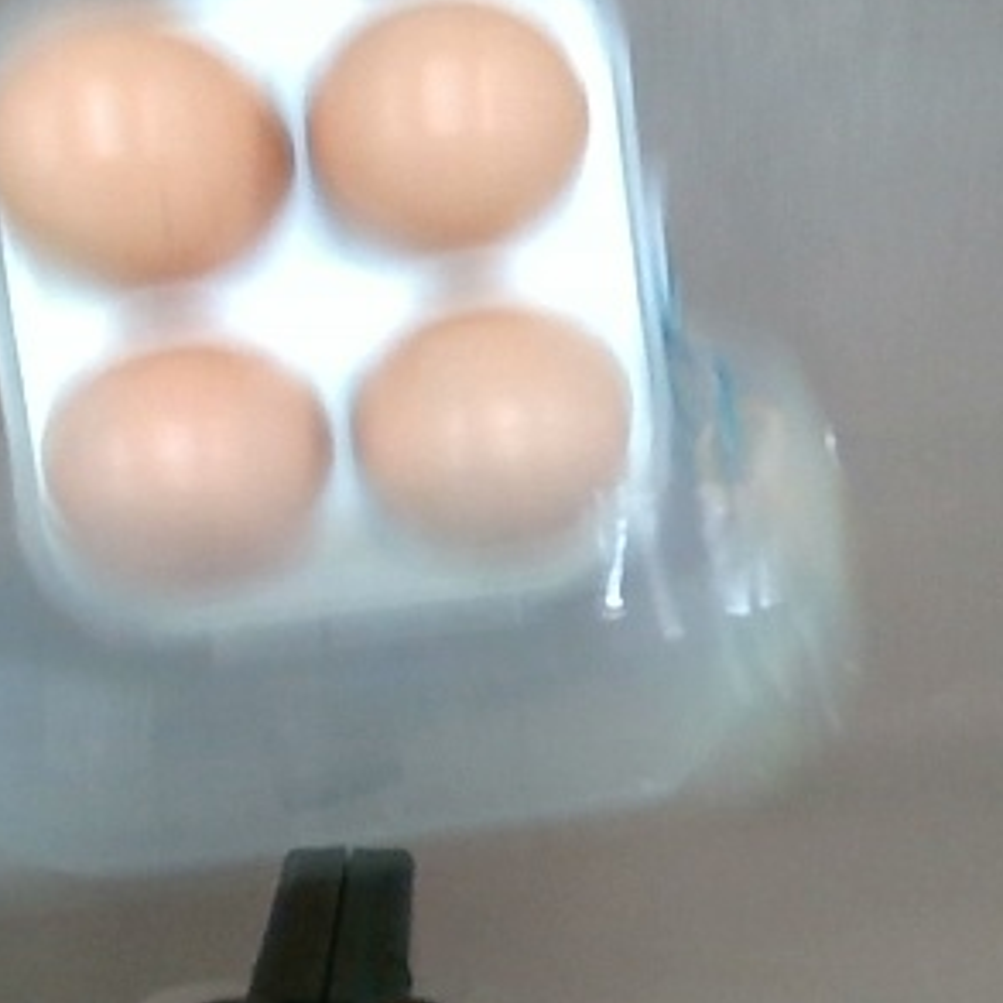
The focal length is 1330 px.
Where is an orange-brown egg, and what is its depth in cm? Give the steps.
Position in the image: (135, 155)
Opposite edges: (75, 263), (186, 40)
Apparent span = sqrt((186 - 75)^2 + (263 - 40)^2) = 249 px
Actual span: about 3.7 cm
Distance from the camera = focal length * actual span / apparent span = 1330 * 3.7 / 249 = 19.8 cm
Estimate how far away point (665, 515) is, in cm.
23.1
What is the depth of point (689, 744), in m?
0.24
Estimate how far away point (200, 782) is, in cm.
21.8
